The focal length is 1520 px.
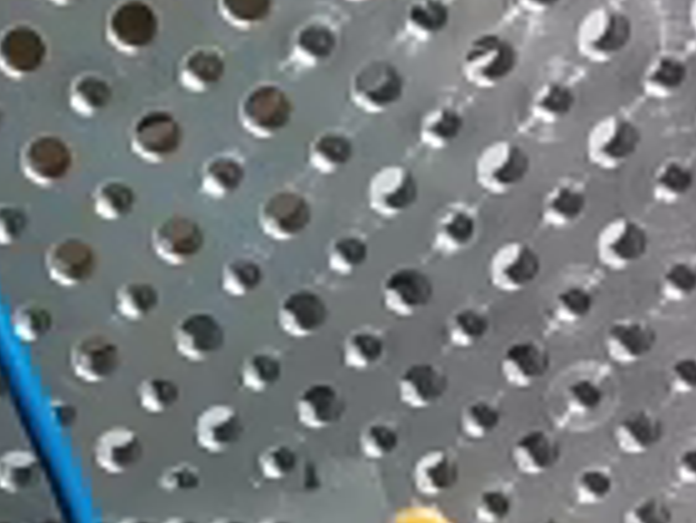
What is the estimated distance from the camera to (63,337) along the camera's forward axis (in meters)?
0.281

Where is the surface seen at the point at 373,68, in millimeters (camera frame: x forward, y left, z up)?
(280, -4, 35)

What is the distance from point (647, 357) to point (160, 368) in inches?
3.69

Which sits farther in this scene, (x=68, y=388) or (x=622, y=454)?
(x=622, y=454)

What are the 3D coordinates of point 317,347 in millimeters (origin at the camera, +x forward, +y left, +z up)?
(291, 6, -16)

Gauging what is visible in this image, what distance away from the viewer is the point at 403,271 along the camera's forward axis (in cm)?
29.5

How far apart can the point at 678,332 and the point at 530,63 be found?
0.062 metres

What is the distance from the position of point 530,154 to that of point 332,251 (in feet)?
0.129

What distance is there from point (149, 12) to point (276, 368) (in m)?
0.072

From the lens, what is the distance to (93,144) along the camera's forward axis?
27.0 cm

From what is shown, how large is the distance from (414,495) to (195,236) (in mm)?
69

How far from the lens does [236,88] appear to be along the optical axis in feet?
0.889

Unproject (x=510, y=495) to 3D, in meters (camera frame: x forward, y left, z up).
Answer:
(0.311, -0.032, -0.047)

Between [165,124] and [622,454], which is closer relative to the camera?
[165,124]

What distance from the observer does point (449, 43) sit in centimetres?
27.6

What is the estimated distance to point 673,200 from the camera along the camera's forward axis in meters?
0.294

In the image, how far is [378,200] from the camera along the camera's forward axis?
288 millimetres

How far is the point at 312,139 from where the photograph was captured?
277mm

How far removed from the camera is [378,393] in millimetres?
297

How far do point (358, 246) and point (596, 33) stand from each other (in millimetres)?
57
